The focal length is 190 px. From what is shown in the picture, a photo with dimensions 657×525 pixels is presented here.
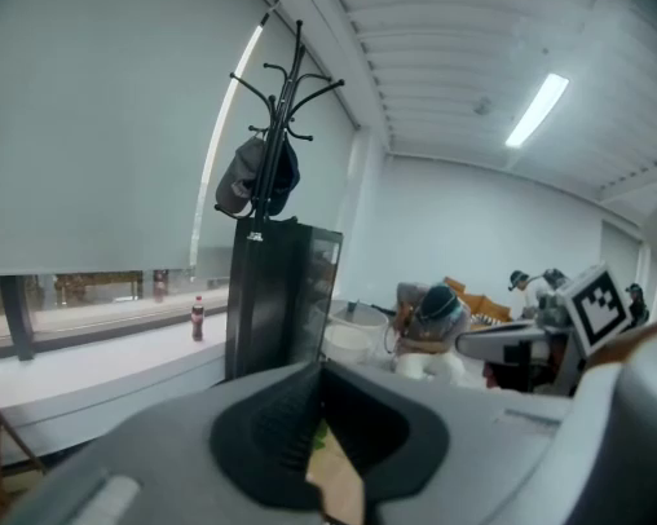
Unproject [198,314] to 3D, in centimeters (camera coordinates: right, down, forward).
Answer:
(-61.1, 24.8, 79.2)

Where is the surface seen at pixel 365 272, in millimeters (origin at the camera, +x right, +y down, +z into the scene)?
(604, 157, 3181)

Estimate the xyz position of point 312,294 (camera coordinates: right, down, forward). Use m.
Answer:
(-0.068, 0.135, 0.822)

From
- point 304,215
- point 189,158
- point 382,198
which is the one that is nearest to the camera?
point 189,158

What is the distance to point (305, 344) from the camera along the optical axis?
884mm

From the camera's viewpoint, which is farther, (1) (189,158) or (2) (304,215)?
(2) (304,215)

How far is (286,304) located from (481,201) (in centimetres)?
317.5

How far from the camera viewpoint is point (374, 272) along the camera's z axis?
3.124 meters

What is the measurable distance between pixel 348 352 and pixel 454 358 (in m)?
0.749

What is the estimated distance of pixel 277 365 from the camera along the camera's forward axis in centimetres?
77.5

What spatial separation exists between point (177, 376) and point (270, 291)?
60.3 centimetres

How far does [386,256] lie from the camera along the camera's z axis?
120.30 inches

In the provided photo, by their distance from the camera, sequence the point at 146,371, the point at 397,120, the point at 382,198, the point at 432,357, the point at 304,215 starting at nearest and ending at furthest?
the point at 146,371 → the point at 432,357 → the point at 304,215 → the point at 397,120 → the point at 382,198

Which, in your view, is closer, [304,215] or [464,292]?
[304,215]

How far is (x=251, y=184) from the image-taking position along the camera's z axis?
56.7 cm

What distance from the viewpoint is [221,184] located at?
1.893ft

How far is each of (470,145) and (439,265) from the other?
1805 millimetres

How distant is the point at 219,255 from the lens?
988mm

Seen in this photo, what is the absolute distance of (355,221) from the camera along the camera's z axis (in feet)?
7.434

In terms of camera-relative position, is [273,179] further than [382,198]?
No

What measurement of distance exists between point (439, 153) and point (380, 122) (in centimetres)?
110.8

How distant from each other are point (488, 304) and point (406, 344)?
6.468ft

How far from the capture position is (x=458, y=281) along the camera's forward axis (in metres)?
2.639
